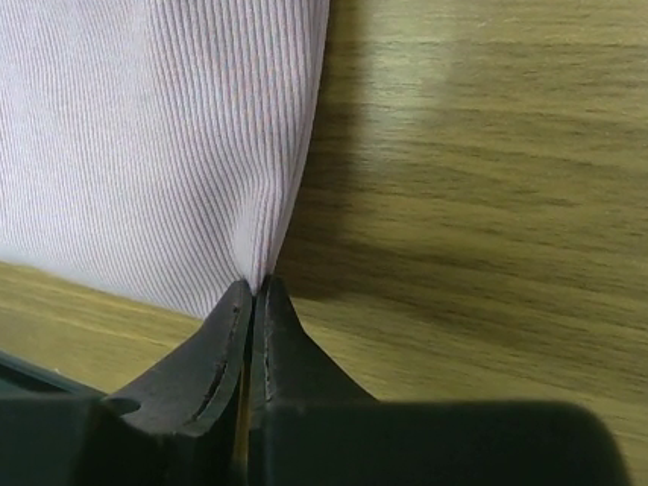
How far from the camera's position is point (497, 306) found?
5.63 inches

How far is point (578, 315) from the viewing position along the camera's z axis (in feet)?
0.443

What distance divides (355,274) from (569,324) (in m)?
0.051

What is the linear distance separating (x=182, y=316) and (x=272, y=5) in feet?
0.362

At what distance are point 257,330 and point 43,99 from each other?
0.344 feet

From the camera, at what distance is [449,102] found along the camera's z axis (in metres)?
0.124

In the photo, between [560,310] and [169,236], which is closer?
[560,310]

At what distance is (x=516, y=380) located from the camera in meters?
0.151

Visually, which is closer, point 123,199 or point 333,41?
point 333,41

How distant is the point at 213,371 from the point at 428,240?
0.231ft

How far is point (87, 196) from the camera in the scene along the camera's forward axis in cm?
17.0

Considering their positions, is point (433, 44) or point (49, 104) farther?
point (49, 104)

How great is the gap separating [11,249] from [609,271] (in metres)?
0.175

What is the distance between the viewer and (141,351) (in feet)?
0.708

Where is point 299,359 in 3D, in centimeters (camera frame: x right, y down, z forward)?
(-0.4, 1.8, 9.4)

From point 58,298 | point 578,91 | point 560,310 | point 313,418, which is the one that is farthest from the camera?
point 58,298

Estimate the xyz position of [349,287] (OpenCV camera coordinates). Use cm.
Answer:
(0.7, 1.2, 15.9)

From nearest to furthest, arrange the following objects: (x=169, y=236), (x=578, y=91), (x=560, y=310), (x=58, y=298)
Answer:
(x=578, y=91), (x=560, y=310), (x=169, y=236), (x=58, y=298)

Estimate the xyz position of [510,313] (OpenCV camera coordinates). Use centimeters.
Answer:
(4.3, 1.6, 14.2)

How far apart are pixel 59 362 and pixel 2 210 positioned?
0.280ft

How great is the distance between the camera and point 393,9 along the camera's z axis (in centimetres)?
11.9

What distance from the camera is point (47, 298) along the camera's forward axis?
0.227 m

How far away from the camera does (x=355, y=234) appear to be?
150 mm
